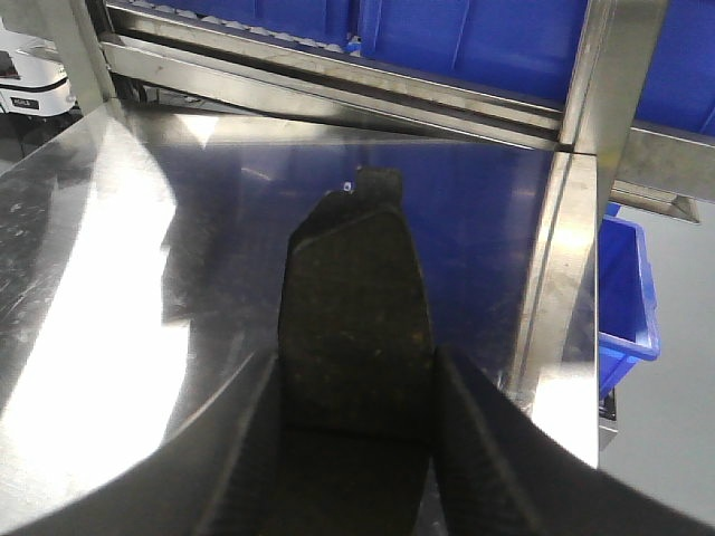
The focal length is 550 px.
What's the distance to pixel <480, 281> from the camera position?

45.4 centimeters.

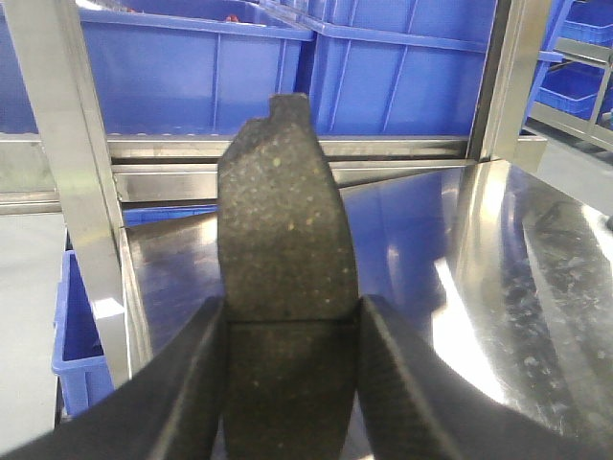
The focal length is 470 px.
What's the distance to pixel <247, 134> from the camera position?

12.6 centimeters.

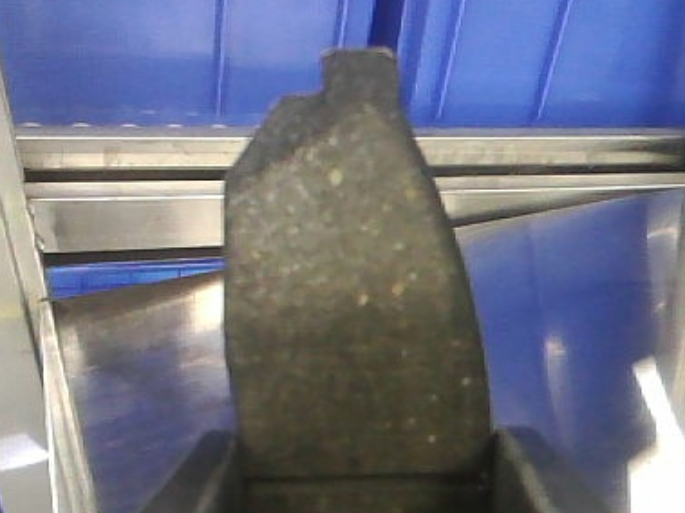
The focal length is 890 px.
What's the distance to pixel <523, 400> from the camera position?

50.4 centimeters.

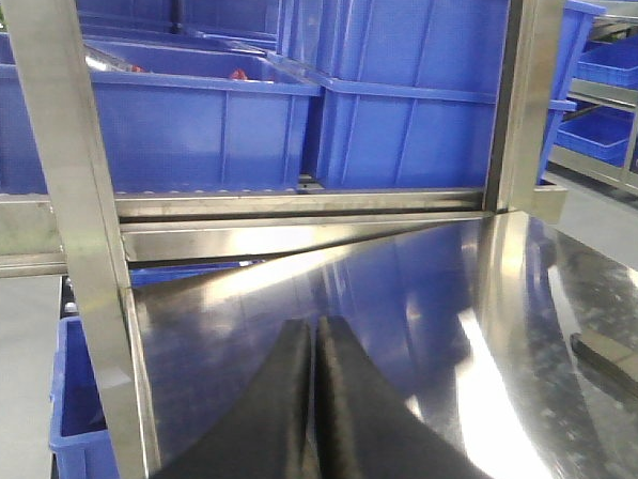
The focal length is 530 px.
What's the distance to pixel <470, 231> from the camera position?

78.4 centimeters.

